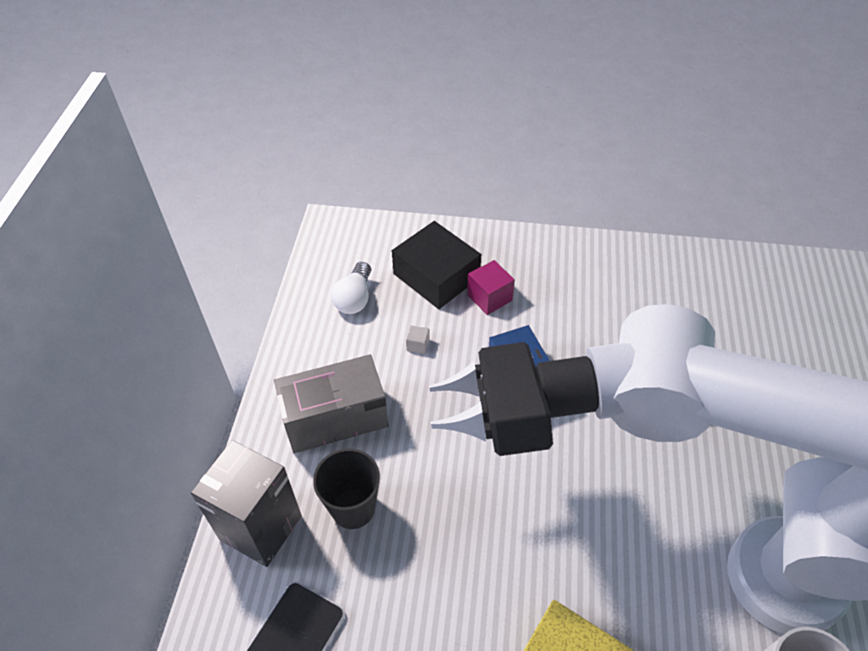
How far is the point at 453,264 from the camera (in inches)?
41.75

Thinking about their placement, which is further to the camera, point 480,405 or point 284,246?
point 284,246

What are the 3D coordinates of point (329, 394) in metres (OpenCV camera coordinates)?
(-0.127, 0.084, 0.904)

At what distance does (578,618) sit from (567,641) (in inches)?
1.06

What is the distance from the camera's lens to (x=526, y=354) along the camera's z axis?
78.4 centimetres

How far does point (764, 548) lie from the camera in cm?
81.9

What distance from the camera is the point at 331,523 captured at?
0.88 m

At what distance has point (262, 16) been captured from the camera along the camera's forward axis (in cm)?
280.4

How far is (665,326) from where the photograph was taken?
2.385ft

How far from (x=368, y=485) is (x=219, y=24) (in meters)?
2.41

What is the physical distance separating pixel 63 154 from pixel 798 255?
1.06 meters

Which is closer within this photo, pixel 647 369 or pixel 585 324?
pixel 647 369

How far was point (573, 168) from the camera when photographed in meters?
2.26

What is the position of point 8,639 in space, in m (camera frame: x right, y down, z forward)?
(-0.559, 0.413, 0.983)

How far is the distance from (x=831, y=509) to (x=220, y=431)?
1.32 m

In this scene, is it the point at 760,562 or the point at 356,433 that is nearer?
the point at 760,562

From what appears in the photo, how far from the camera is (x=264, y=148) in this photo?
2.33 m

